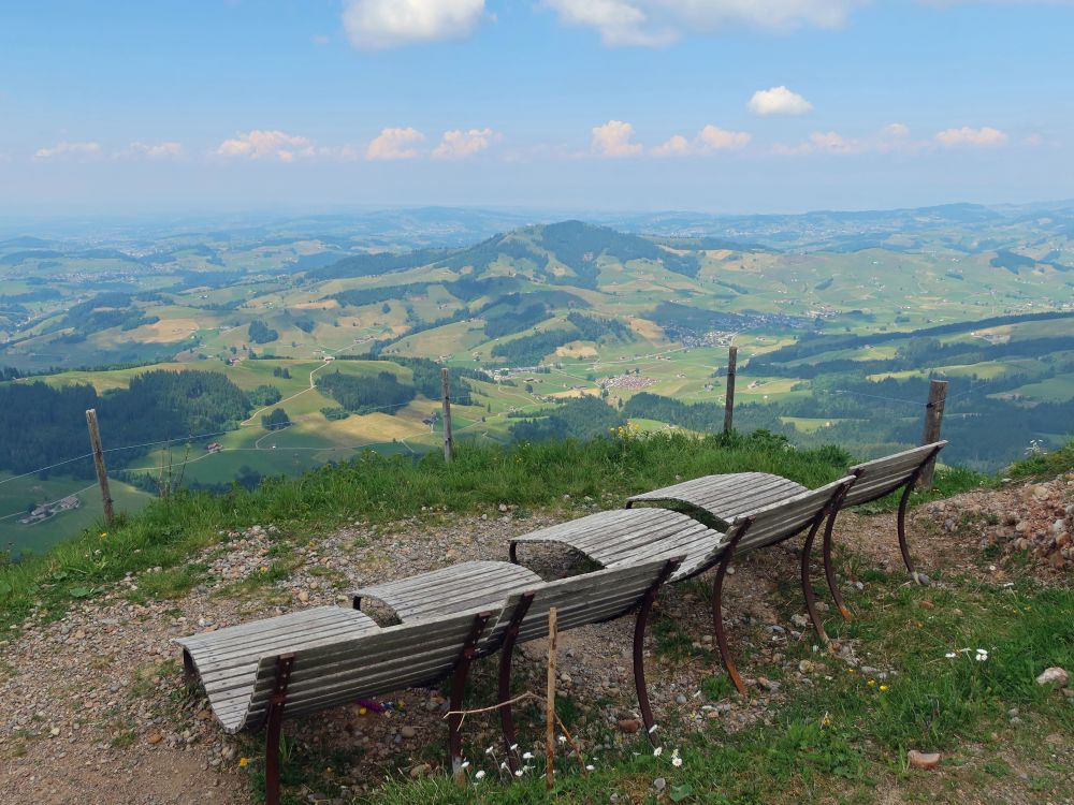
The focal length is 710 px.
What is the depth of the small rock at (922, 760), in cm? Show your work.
Edge pixels: (907, 756), (940, 760)
Actual size ~ 17.0 cm
Size in pixels = sqrt((940 - 907)**2 + (760 - 756)**2) = 33 px
Depth = focal length * actual size / size in pixels = 710 * 17.0 / 33 = 365.8 cm
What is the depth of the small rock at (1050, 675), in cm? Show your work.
Edge pixels: (1036, 677), (1069, 679)
Actual size ~ 18.6 cm
Size in pixels = sqrt((1069 - 1036)**2 + (679 - 677)**2) = 33 px
Depth = focal length * actual size / size in pixels = 710 * 18.6 / 33 = 400.2 cm
